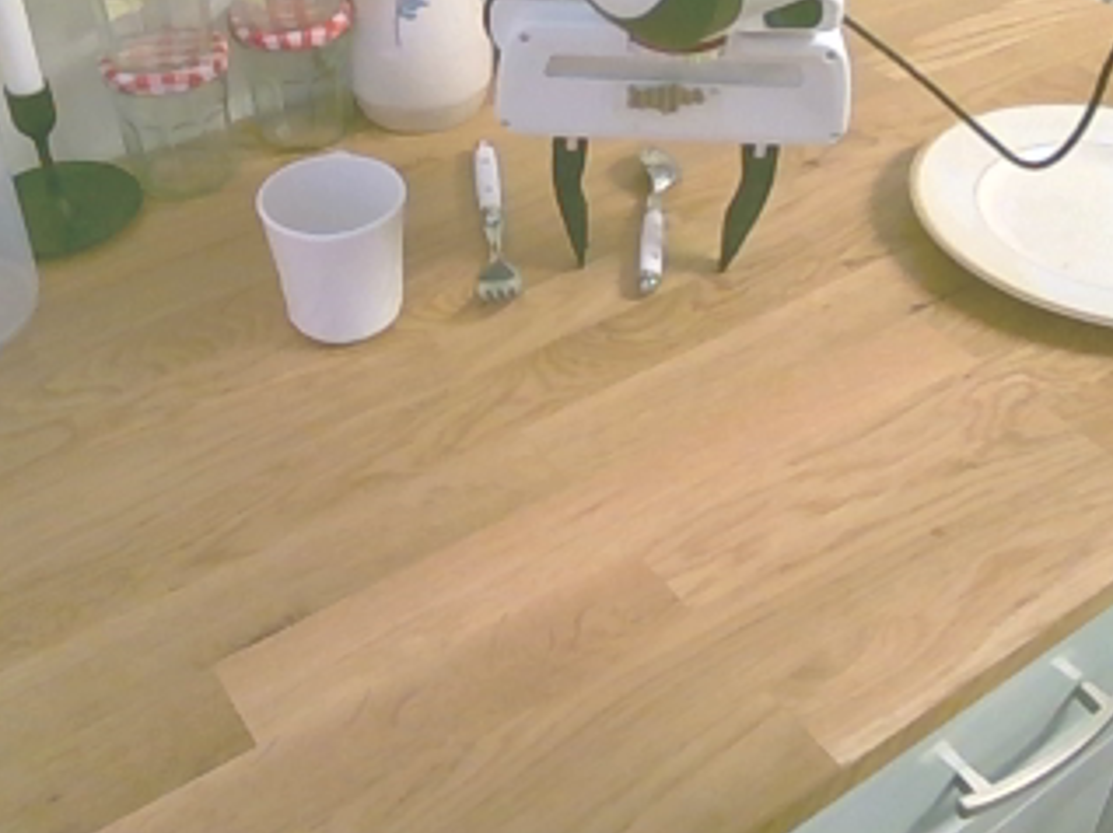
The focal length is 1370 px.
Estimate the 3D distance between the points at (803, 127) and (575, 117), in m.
0.13
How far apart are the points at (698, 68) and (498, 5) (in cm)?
11.5
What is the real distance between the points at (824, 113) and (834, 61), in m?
0.04
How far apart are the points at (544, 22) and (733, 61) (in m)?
0.11
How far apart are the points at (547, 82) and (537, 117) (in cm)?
2.3
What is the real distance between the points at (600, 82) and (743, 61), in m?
0.08
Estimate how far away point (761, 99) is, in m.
0.76
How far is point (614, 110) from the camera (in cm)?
77.1
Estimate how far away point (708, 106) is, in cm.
76.6
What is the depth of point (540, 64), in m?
0.76
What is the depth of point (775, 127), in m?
0.77
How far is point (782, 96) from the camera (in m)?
0.76
